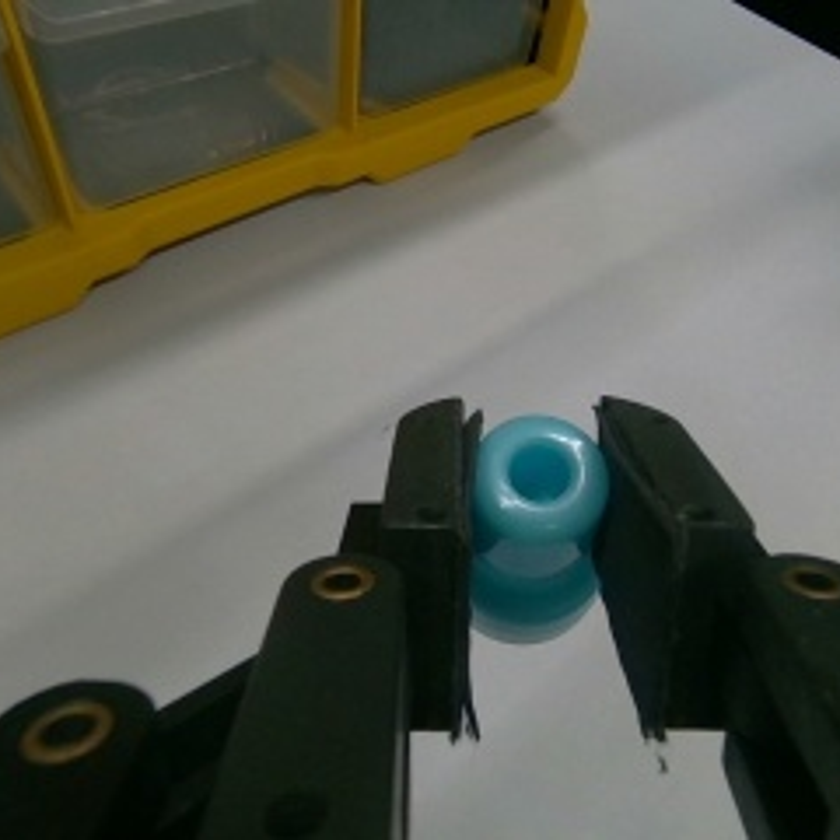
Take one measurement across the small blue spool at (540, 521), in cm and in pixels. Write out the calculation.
True span ~ 2.8 cm
Opposite edges: (540, 418), (540, 638)
Apparent span = 638 - 418 = 220 px
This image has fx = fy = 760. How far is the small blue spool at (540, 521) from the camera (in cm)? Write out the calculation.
Distance = focal length * true span / apparent span = 760 * 2.8 / 220 = 9.7 cm
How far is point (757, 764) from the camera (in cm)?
6.7
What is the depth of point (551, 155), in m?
0.38
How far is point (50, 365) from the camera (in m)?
0.25
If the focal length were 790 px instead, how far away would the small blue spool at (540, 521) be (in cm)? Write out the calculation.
Distance = focal length * true span / apparent span = 790 * 2.8 / 220 = 10.1 cm
